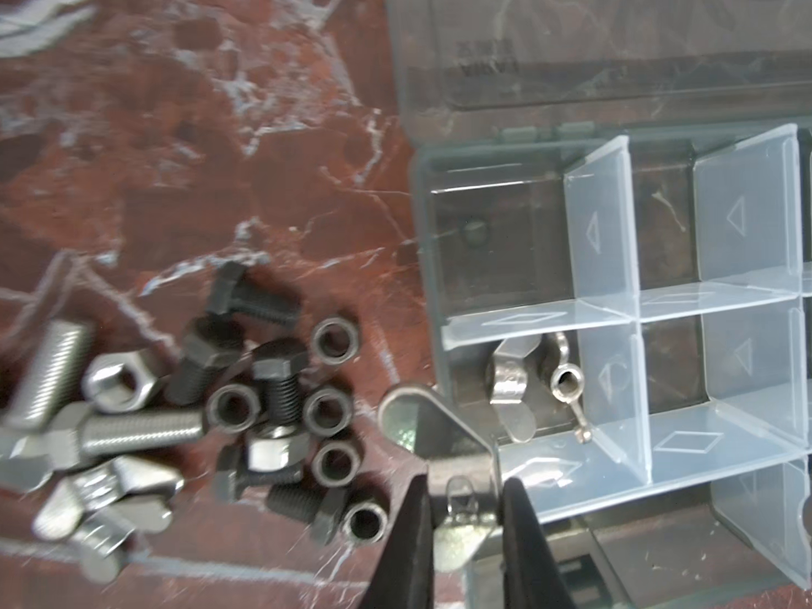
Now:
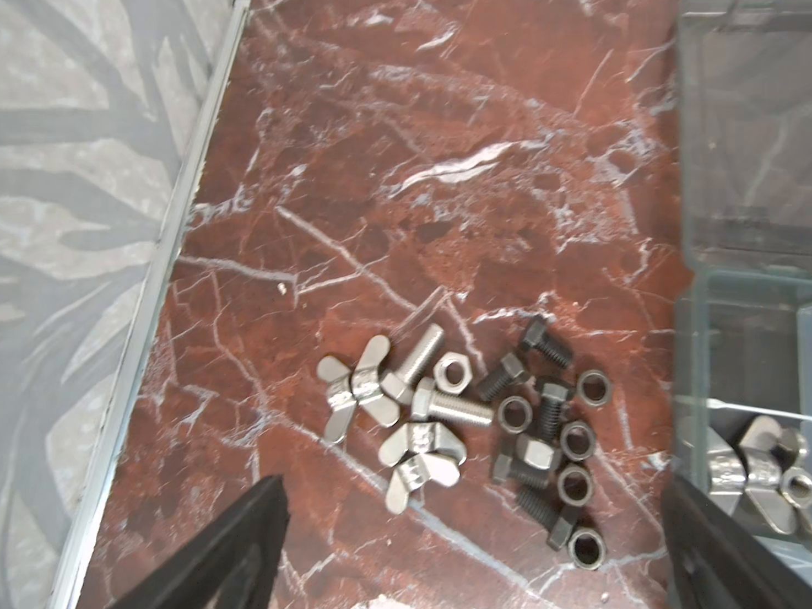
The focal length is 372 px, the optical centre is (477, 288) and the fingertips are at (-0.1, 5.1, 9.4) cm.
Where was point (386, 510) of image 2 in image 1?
[92, 583]
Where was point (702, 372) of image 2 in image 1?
[432, 293]
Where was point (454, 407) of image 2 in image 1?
[132, 430]
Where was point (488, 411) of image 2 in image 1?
[191, 418]
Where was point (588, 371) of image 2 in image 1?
[323, 320]
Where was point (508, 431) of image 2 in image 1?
[229, 432]
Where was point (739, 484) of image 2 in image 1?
[517, 393]
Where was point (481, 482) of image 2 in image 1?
[224, 497]
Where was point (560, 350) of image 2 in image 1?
[274, 305]
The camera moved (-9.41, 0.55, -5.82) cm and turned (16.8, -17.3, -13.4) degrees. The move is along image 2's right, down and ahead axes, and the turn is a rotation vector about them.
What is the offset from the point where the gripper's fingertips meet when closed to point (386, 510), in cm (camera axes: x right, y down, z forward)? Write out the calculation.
Match in image 1: (92, 583)
Lens distortion: small
Corrected for the turn = (92, 583) rotated by (-16.8, 17.3, 13.4) degrees = (153, 595)
Disparity in x = 153 - 386 = -233 px
Pixels from centre = 153 - 477 = -324 px
Depth = (focal length × move right - pixels from centre × move ahead) / disparity = (372 × (-9.41) - (-324) × (-5.82)) / (-233) = (-3500.52 - 1885.68) / (-233) = -5386.2 / (-233) = 23.1 cm
Right of the camera ≈ -5.7 cm
Down from the camera ≈ 12.9 cm
Offset = (right, down, depth) - fingertips = (-5.7, 12.9, 23.1) - (-0.1, 5.1, 9.4) = (-5.6, 7.8, 13.7) cm
Between the fingers? no
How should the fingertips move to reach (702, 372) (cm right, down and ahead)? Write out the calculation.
Match in image 1: (432, 293)
Lens distortion: small
Corrected for the turn = (432, 293) rotated by (-16.8, 17.3, 13.4) degrees = (532, 408)
Disparity in x = 532 - 702 = -170 px
Pixels from centre = 532 - 477 = 55 px
Depth = (focal length × move right - pixels from centre × move ahead) / disparity = (372 × (-9.41) - 55 × (-5.82)) / (-170) = (-3500.52 - (-320.1)) / (-170) = -3180.42 / (-170) = 18.7 cm
Right of the camera ≈ 11.3 cm
Down from the camera ≈ 4.0 cm
Offset = (right, down, depth) - fingertips = (11.3, 4.0, 18.7) - (-0.1, 5.1, 9.4) = (11.4, -1.1, 9.3) cm
Between the fingers? no
